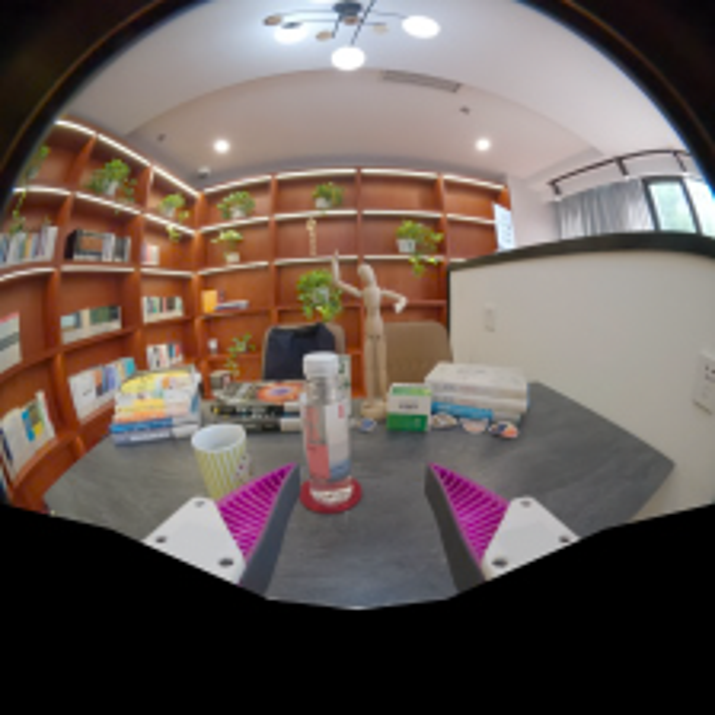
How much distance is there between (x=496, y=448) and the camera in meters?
0.440

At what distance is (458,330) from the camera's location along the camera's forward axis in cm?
144.3

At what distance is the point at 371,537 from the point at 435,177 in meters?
2.908

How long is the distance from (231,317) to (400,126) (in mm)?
2389

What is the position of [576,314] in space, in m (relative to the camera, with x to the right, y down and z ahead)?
(0.579, -0.111, 0.567)

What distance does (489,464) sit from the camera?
15.58 inches

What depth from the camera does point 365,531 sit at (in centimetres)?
28.2

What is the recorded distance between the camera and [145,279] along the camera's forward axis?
1.705 meters

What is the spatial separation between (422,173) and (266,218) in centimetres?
155.8

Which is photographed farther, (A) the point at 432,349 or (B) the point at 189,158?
(B) the point at 189,158

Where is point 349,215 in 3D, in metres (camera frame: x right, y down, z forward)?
(-0.093, -1.330, 2.408)

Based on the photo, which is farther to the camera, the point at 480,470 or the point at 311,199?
the point at 311,199

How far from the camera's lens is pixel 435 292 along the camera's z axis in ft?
8.693

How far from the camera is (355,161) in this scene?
86.63 inches

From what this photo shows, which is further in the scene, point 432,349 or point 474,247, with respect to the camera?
point 474,247

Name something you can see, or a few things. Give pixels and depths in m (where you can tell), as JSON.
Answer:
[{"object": "white box", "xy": [477, 391], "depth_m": 0.558}, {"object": "wooden mannequin", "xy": [371, 327], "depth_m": 0.580}, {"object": "clear plastic bottle", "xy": [327, 432]}, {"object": "grey table", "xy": [528, 458], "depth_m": 0.392}, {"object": "pale yellow-green cup", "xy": [221, 458], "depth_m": 0.296}]

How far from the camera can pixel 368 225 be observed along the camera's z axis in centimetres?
247.0

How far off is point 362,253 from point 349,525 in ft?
7.935
